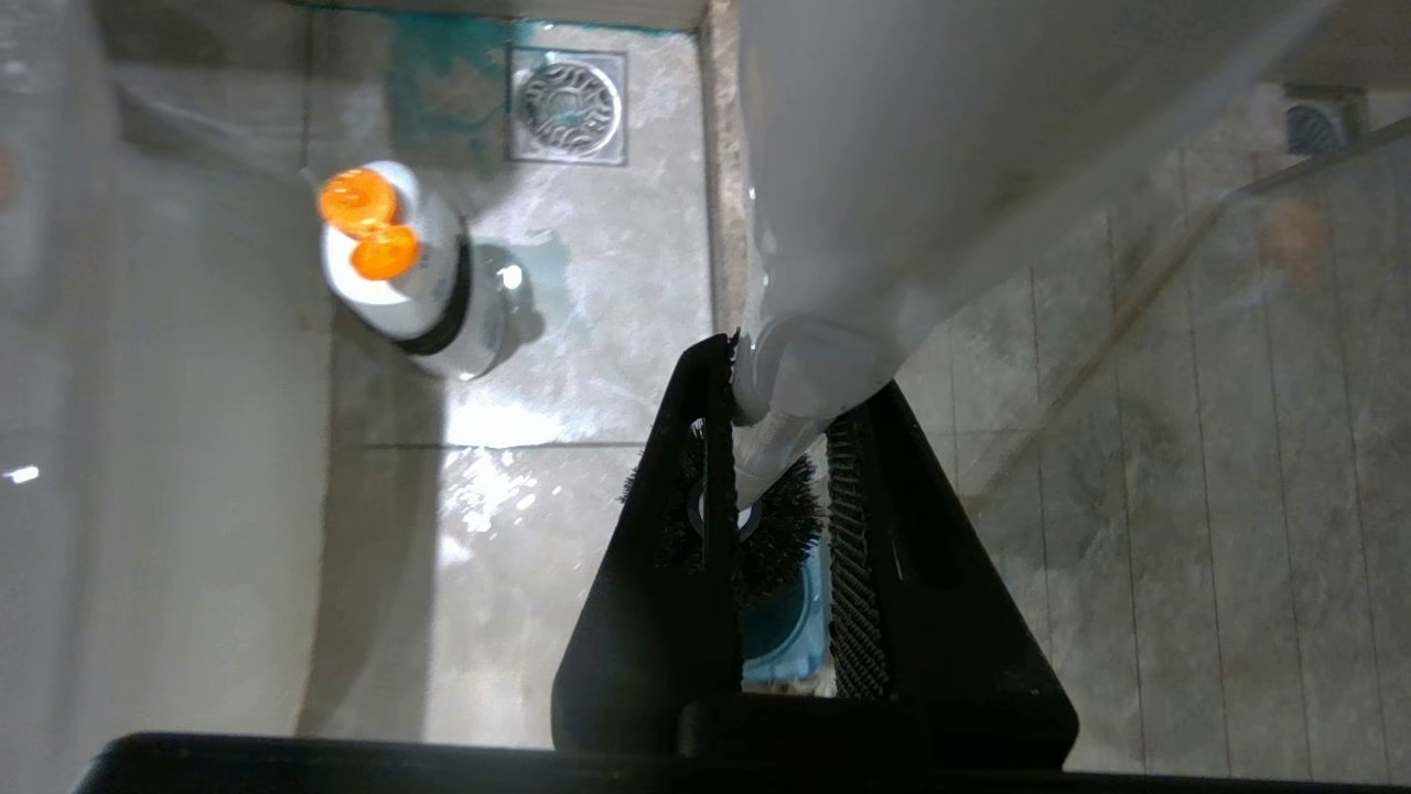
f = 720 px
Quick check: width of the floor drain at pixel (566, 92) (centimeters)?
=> Somewhere near 9.5 centimeters.
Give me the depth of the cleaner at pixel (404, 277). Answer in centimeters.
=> Looks like 33.4 centimeters.
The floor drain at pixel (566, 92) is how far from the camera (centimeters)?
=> Around 61.5 centimeters.
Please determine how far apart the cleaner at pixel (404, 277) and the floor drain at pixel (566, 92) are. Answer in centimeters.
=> I get 34.7 centimeters.
